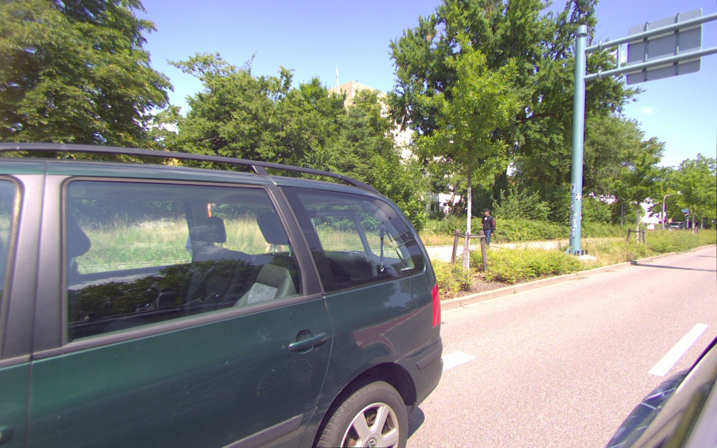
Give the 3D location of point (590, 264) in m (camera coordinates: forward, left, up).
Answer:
(11.22, -7.17, -1.31)

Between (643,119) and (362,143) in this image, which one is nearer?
(362,143)

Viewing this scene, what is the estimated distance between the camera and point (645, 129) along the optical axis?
44.7 m

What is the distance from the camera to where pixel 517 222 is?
22.5 metres

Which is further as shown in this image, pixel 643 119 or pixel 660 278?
pixel 643 119

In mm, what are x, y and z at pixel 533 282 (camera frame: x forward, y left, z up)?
(8524, -4128, -1390)

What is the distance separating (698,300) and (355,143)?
51.5 feet

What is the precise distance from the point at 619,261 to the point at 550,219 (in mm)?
12874

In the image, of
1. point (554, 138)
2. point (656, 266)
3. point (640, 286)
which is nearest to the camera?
point (640, 286)

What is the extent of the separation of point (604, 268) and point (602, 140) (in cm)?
2547

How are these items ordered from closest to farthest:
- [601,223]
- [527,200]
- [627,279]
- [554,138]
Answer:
[627,279] → [554,138] → [527,200] → [601,223]

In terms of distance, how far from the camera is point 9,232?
1168 mm

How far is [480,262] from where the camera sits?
9412 millimetres

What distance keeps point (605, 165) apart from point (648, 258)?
22.5m

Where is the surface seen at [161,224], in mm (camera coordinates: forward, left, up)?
(1378, 713, -16)

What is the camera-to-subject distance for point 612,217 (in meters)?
33.5

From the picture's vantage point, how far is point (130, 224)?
5.44 ft

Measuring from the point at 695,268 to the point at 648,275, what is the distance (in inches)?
125

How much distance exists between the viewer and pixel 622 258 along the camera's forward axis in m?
13.1

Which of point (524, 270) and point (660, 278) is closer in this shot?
point (524, 270)

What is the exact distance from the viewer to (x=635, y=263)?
43.8 ft

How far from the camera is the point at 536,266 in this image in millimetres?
9325

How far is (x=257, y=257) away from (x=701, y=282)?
11.4 m
